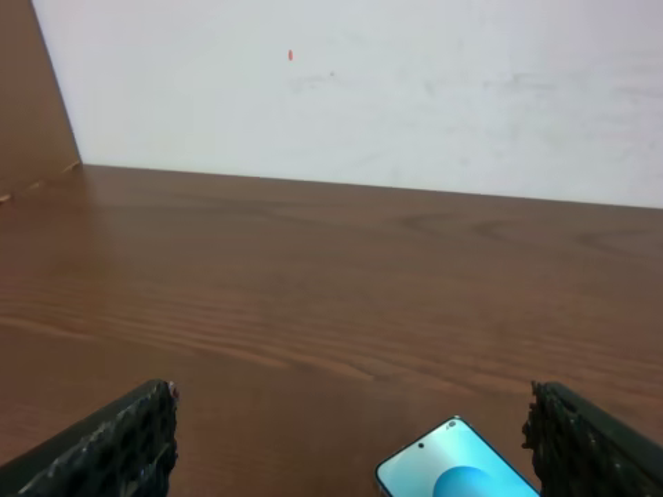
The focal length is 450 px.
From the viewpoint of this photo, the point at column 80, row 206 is 57.0 cm away.
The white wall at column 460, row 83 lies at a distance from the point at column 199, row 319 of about 39.4 cm.
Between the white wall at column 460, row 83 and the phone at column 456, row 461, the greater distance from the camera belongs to the white wall.
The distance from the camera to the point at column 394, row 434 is 27.9 cm.
